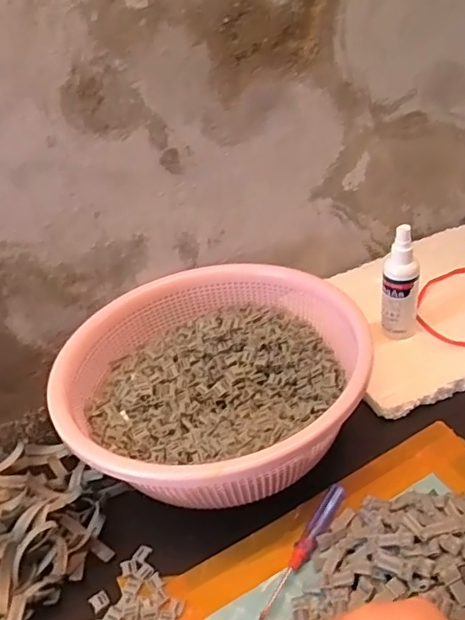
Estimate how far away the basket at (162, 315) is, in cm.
50.7
